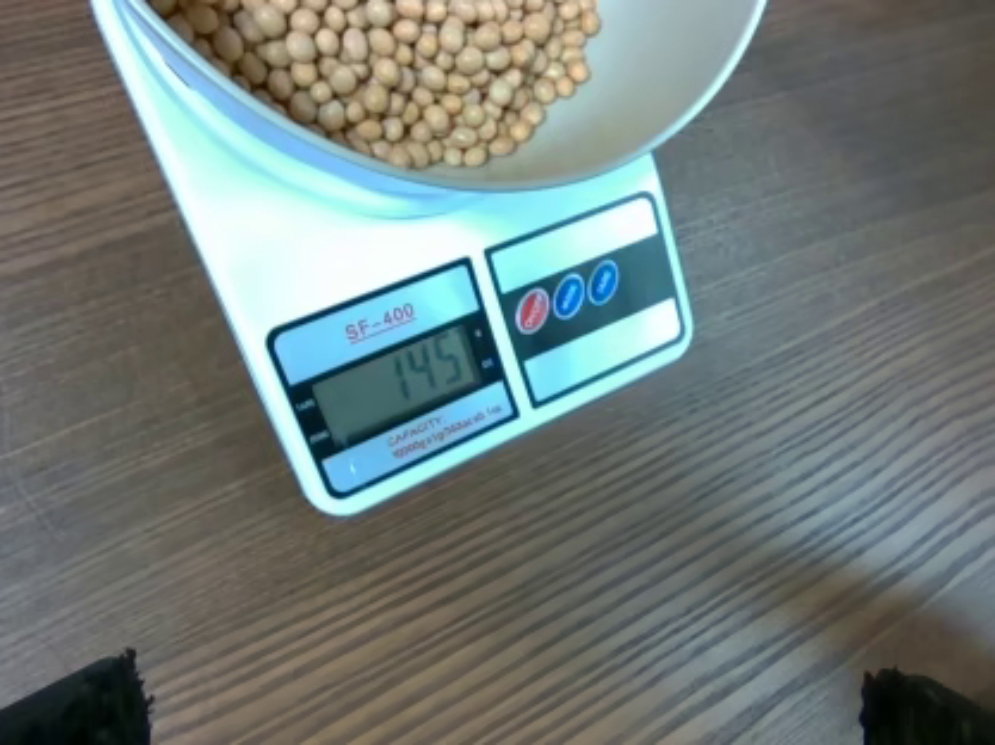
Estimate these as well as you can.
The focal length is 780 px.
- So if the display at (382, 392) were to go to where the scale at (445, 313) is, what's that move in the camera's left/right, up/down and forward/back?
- right 0.019 m, up 0.025 m and forward 0.004 m
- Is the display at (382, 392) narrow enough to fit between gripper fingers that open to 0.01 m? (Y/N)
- N
